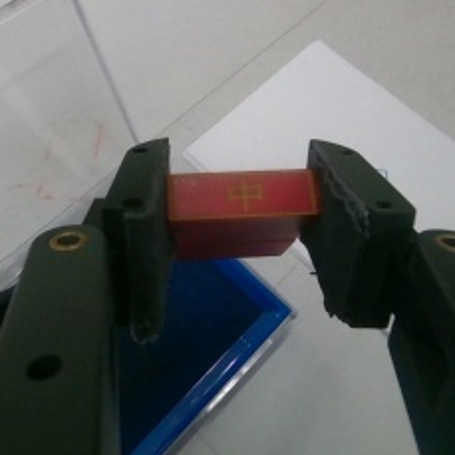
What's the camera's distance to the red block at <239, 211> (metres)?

0.096 metres

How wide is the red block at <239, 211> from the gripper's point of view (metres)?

0.034 metres

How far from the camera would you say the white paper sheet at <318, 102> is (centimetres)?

22.8 centimetres

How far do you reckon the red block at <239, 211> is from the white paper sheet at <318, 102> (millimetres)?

153 millimetres

